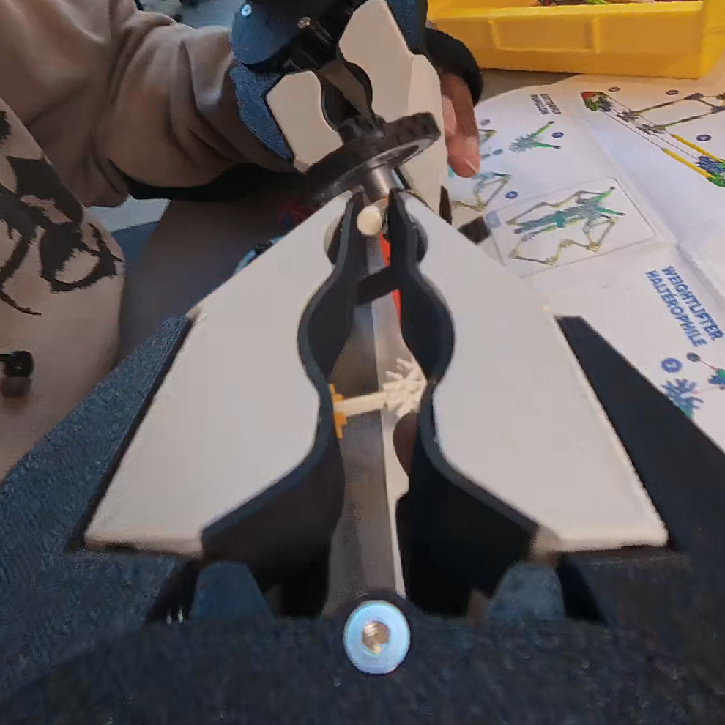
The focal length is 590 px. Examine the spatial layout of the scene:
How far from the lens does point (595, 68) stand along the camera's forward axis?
35.8cm

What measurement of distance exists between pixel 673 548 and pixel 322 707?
39 millimetres

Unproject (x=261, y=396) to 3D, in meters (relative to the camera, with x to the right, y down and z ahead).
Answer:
(-0.014, 0.003, 0.083)

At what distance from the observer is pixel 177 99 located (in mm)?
381

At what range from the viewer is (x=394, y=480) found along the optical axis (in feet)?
0.763

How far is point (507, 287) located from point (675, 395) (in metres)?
0.144

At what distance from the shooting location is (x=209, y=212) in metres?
0.424

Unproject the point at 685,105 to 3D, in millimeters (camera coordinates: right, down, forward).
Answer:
(185, -150, 311)

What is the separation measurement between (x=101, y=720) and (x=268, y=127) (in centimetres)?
21.7

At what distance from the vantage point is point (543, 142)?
1.097 ft

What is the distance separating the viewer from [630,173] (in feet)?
0.954

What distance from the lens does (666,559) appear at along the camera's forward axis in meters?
0.065

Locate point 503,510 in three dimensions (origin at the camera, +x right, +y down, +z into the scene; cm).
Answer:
(1.6, 1.5, 7.0)

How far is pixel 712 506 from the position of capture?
0.229 feet

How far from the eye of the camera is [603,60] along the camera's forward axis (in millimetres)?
348
